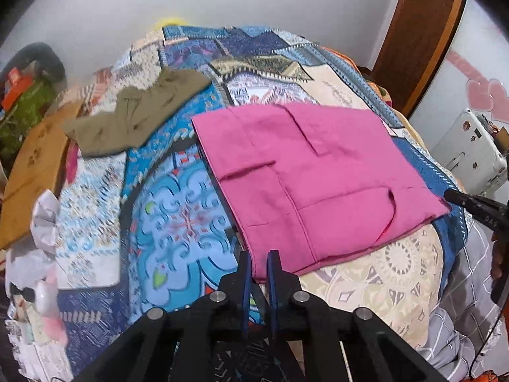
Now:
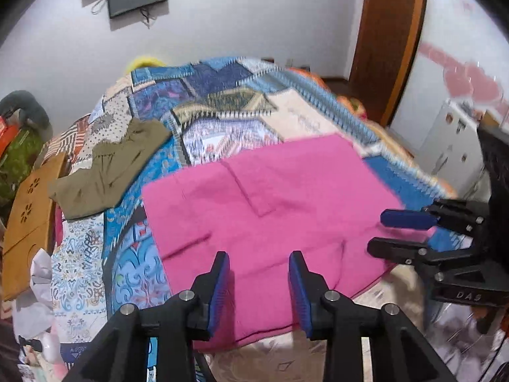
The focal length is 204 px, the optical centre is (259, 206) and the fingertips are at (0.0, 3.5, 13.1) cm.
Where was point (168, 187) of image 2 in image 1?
[223, 117]
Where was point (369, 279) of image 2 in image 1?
[414, 223]
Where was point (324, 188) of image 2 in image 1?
[366, 147]
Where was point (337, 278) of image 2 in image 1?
[392, 214]
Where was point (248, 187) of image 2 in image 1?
[307, 129]
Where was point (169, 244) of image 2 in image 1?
[230, 165]
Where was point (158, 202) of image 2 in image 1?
[214, 128]
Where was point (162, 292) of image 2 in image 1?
[209, 218]
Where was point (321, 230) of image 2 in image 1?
[370, 177]
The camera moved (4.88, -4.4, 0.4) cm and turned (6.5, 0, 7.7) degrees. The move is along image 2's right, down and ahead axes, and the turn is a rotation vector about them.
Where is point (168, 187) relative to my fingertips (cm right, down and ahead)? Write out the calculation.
Same point in image 1: (223, 117)
Lens distortion: too large to triangulate
Estimated depth ≈ 19.9 cm
Right of the camera ≈ -9.6 cm
Down from the camera ≈ -1.9 cm
Offset = (right, down, depth) − fingertips = (-9.6, -1.9, 19.9) − (0.0, 3.5, 13.1) = (-9.6, -5.4, 6.8) cm
Between the fingers? no
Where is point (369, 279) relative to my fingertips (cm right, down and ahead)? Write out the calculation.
Same point in image 1: (414, 223)
Lens distortion: too large to triangulate
Estimated depth ≈ 13.7 cm
Right of the camera ≈ 8.8 cm
Down from the camera ≈ 5.9 cm
Offset = (right, down, depth) − fingertips = (8.8, 5.9, 13.7) − (0.0, 3.5, 13.1) = (8.8, 2.4, 0.6) cm
Between the fingers? no
